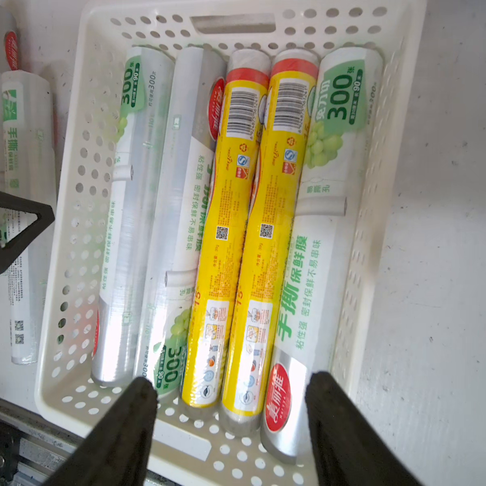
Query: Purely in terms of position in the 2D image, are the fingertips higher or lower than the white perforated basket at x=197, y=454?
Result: Higher
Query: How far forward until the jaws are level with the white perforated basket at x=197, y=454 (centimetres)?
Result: Around 6.2 cm
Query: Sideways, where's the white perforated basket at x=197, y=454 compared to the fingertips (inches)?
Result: Left 1.0 in
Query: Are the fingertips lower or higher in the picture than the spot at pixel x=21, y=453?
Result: Higher
